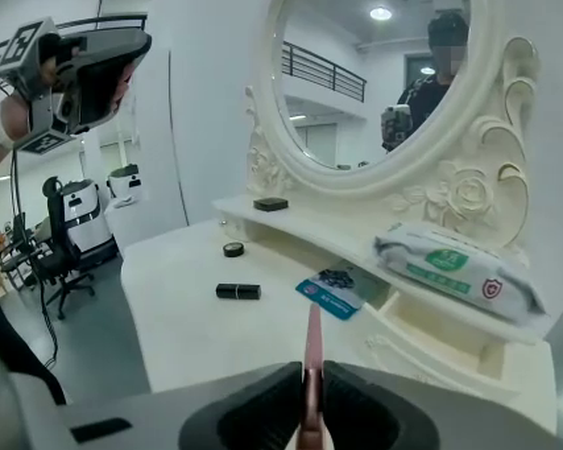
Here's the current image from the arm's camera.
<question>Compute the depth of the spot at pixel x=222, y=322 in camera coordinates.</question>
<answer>About 10.5 inches.</answer>
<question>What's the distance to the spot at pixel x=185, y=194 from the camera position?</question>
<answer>About 62.5 inches.</answer>
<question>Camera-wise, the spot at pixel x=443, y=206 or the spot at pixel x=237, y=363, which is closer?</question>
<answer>The spot at pixel x=237, y=363.</answer>
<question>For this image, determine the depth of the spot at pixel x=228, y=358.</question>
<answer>About 8.2 inches.</answer>
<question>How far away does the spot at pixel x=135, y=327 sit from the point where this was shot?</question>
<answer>About 10.2 inches.</answer>
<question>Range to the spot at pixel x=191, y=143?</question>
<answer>About 60.3 inches.</answer>
